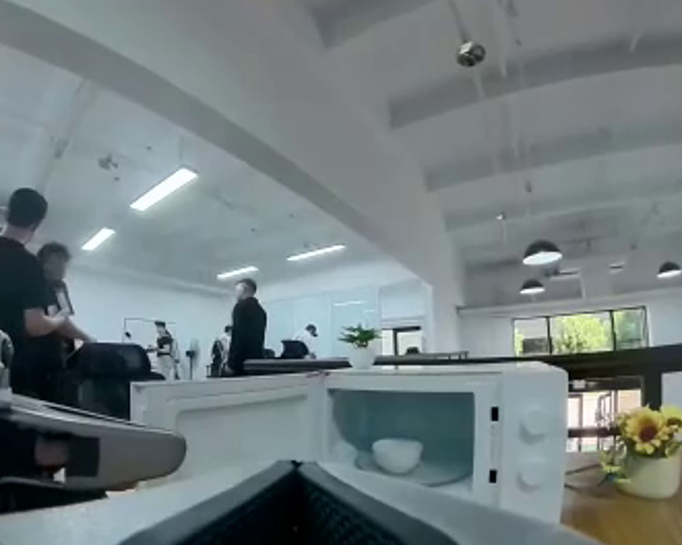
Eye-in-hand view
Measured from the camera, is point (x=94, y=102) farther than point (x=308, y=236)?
No.
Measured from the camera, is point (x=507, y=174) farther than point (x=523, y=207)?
No.
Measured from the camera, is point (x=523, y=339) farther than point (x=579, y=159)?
Yes.
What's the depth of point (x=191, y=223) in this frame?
Approx. 5.23 metres.
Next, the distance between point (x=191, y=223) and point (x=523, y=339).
Approx. 6.55 metres.
